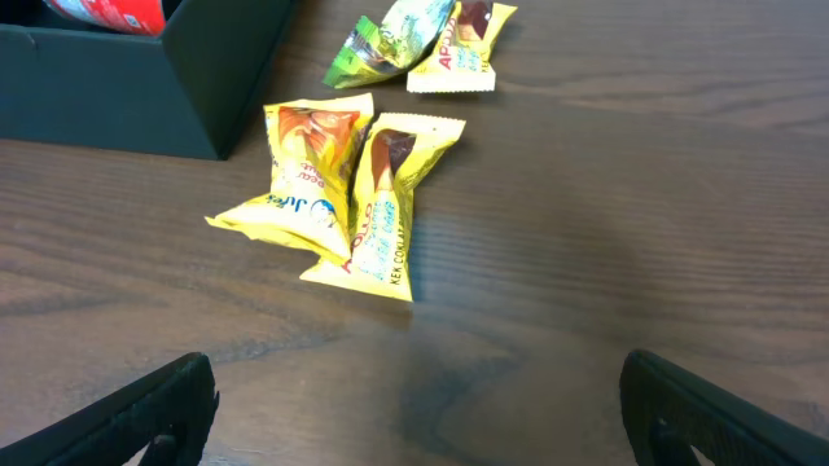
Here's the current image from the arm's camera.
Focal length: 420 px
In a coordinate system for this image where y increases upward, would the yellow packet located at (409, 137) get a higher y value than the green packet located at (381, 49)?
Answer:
no
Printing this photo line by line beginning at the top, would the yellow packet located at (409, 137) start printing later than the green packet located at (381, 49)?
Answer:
yes
